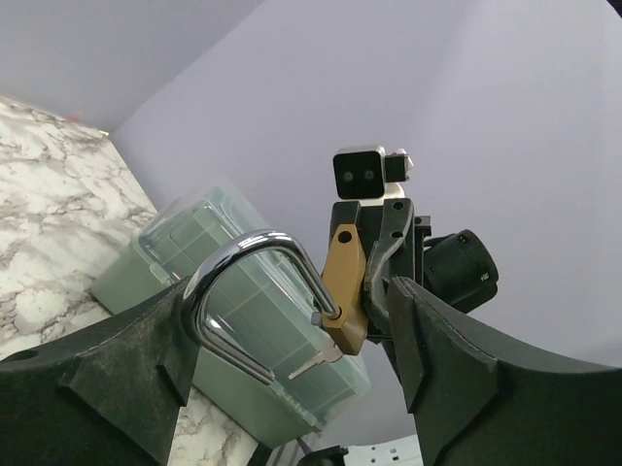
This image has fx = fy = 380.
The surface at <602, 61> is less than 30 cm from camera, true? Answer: No.
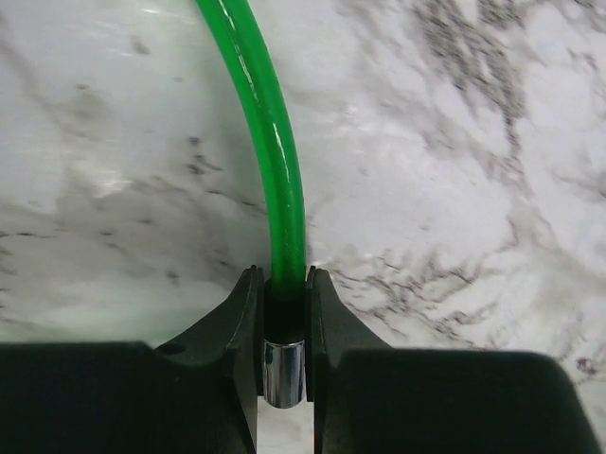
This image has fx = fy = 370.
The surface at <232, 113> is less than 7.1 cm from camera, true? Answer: No.
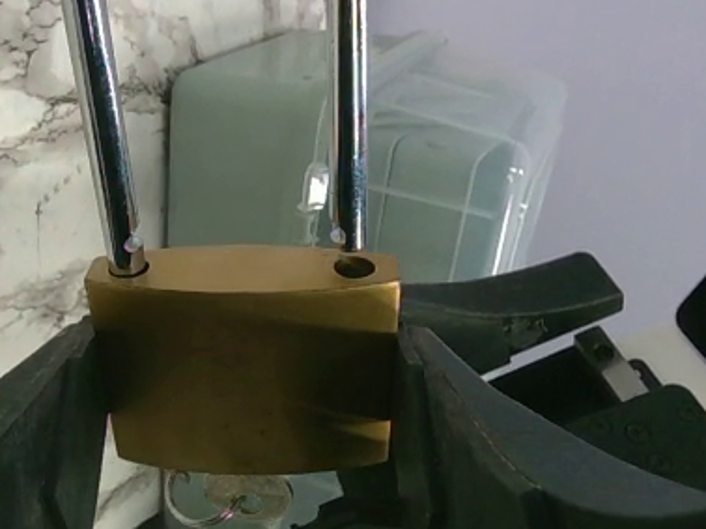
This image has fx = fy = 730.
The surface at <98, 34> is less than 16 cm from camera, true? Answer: Yes.
